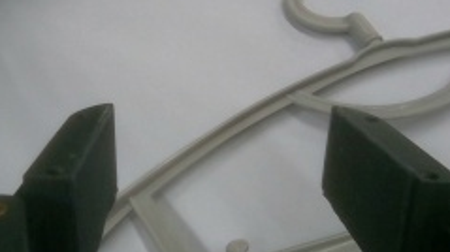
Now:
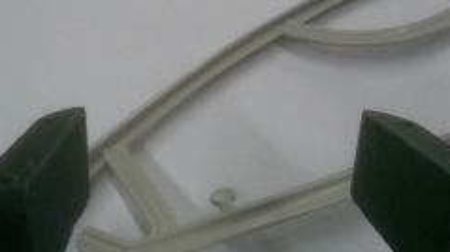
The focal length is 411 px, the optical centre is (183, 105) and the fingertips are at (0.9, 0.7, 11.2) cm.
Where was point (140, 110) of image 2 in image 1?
[165, 163]
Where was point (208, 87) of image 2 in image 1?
[225, 145]
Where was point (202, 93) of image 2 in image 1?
[220, 151]
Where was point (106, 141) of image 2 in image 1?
[133, 190]
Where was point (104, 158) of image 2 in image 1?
[130, 205]
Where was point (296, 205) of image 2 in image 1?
out of view
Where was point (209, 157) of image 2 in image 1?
[226, 210]
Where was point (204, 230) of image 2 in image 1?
out of view
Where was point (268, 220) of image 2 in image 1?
out of view
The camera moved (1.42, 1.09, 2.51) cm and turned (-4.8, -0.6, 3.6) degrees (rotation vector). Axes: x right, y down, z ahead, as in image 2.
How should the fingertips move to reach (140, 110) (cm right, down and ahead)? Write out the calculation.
Match in image 1: (165, 163)
Lens distortion: small
Without the rotation = (165, 163) rotated by (4.8, 0.6, -3.6) degrees = (172, 129)
Shift in x = 172 - 140 = 32 px
Pixels from centre = 172 - 183 = -11 px
Depth = (focal length * move right - pixels from centre * move ahead) / shift = (411 * 1.42 - (-11) * 2.51) / 32 = (583.62 - (-27.61)) / 32 = 611.23 / 32 = 19.1 cm
Right of the camera = (x - centre x) * depth / focal length = (140 - 183) * 19.1 / 411 = -2.0 cm
Down from the camera = (y - centre y) * depth / focal length = (110 - 105) * 19.1 / 411 = 0.2 cm
From the fingertips = (right, down, depth) - fingertips = (-2.0, 0.2, 19.1) - (0.9, 0.7, 11.2) = (-2.9, -0.5, 7.9) cm
Between the fingers? no
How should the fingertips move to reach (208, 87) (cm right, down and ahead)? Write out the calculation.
Match in image 1: (225, 145)
Lens distortion: small
Without the rotation = (225, 145) rotated by (4.8, 0.6, -3.6) degrees = (231, 108)
Shift in x = 231 - 208 = 23 px
Pixels from centre = 231 - 183 = 48 px
Depth = (focal length * move right - pixels from centre * move ahead) / shift = (411 * 1.42 - 48 * 2.51) / 23 = (583.62 - 120.48) / 23 = 463.14 / 23 = 20.1 cm
Right of the camera = (x - centre x) * depth / focal length = (208 - 183) * 20.1 / 411 = 1.2 cm
Down from the camera = (y - centre y) * depth / focal length = (87 - 105) * 20.1 / 411 = -0.9 cm
From the fingertips = (right, down, depth) - fingertips = (1.2, -0.9, 20.1) - (0.9, 0.7, 11.2) = (0.3, -1.6, 8.9) cm
Between the fingers? no
